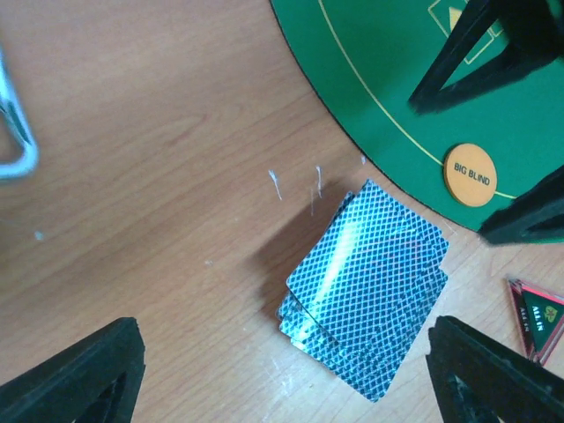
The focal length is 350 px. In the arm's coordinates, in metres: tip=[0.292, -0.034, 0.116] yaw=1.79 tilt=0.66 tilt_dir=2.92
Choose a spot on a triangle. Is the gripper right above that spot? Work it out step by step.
Triangle: pixel (539, 307)
Where the gripper would land: (224, 301)
Error right in the picture ≈ 0.242 m
Error up in the picture ≈ -0.012 m
Picture right, in the arm's axes = (cos(yaw), sin(yaw)) = (cos(1.79), sin(1.79)) = (-0.217, 0.976)
Picture up, in the arm's axes = (-sin(yaw), cos(yaw)) = (-0.976, -0.217)
Move = error right × picture right + error up × picture up = 0.242 × (-0.217, 0.976) + (-0.012) × (-0.976, -0.217) = (-0.041, 0.239) m
New position = tip + move = (0.292, -0.034) + (-0.041, 0.239) = (0.251, 0.205) m
Distance to move = √((-0.041)² + 0.239²) = 0.242 m
Lined up (within 0.02 m)? 0.242 ≥ 0.02, so no
